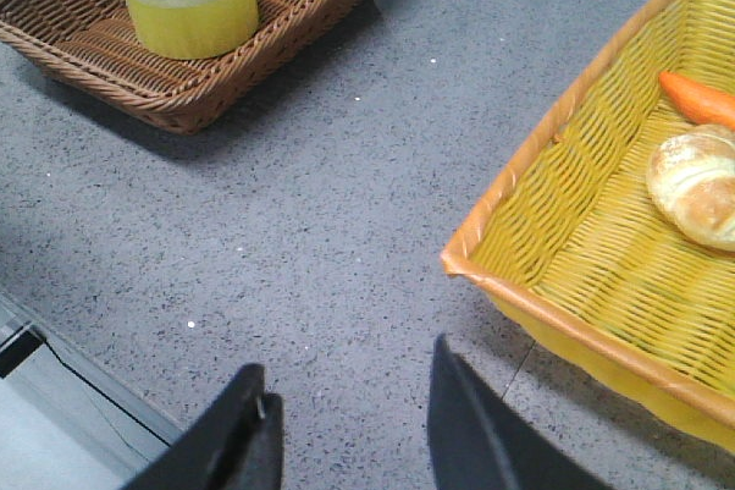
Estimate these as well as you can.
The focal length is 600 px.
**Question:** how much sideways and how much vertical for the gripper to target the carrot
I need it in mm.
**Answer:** right by 259 millimetres, then up by 11 millimetres

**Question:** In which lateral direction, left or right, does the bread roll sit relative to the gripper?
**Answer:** right

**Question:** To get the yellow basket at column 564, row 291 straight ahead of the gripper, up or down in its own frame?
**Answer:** down

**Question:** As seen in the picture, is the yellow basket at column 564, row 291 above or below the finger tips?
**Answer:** above

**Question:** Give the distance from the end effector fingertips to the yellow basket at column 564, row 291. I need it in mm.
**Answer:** 276 millimetres

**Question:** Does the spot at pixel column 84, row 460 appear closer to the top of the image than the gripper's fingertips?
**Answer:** no

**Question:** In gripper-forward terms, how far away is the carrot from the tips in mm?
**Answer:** 361 millimetres

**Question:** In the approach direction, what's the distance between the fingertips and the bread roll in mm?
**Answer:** 260 millimetres

